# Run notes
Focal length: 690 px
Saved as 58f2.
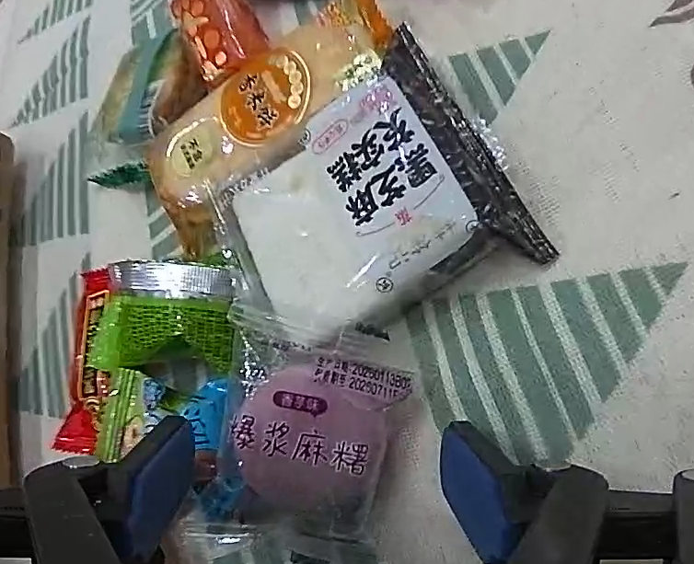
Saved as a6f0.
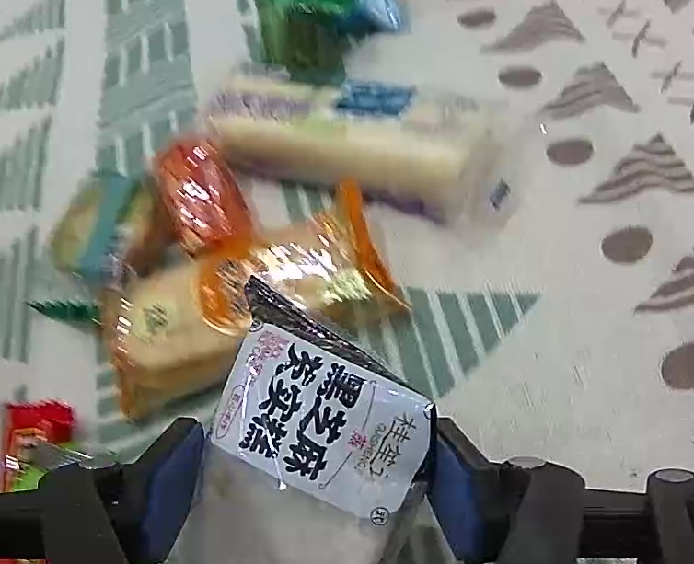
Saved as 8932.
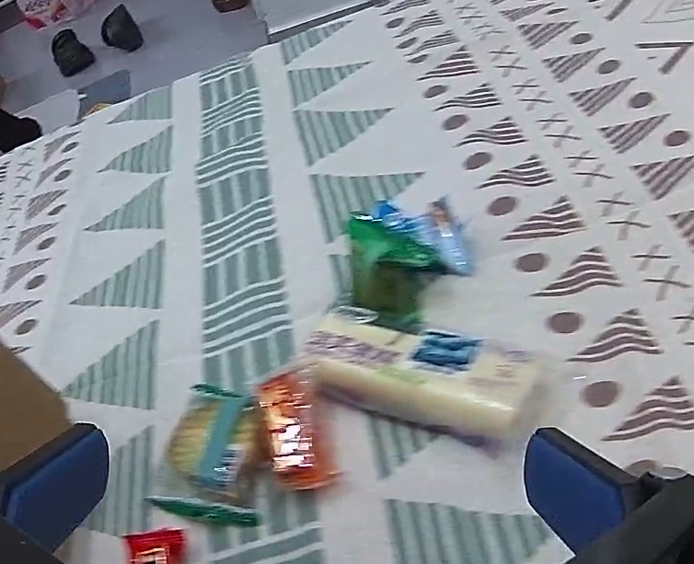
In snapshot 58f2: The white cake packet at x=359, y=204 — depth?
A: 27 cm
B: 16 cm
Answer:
B
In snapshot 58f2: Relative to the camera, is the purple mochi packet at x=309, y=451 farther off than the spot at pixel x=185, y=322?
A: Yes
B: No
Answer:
B
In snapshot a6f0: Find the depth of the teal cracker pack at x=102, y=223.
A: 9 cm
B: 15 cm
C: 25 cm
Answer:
C
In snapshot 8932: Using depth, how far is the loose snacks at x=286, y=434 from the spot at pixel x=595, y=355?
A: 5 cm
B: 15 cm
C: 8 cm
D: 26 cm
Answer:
B
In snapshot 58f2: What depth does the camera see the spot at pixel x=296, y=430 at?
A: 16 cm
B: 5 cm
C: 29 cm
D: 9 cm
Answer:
A
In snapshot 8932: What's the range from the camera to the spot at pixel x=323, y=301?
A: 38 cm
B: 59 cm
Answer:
A
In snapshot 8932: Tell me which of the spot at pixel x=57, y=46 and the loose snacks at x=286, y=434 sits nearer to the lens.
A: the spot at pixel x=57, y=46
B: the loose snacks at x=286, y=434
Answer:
B
